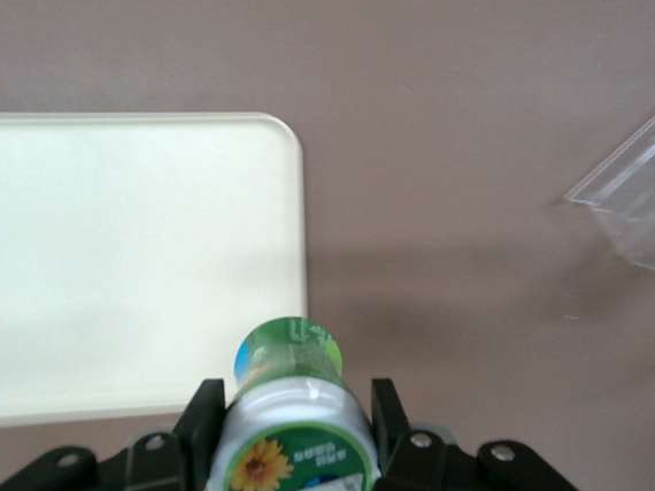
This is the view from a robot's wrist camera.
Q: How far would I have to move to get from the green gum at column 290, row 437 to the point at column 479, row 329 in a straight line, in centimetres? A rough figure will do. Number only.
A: 37
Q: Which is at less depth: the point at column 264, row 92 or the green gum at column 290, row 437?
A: green gum at column 290, row 437
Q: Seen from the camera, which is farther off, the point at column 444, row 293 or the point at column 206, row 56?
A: point at column 444, row 293
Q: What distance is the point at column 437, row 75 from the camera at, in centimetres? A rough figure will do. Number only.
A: 40
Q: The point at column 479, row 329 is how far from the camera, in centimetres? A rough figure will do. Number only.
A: 46
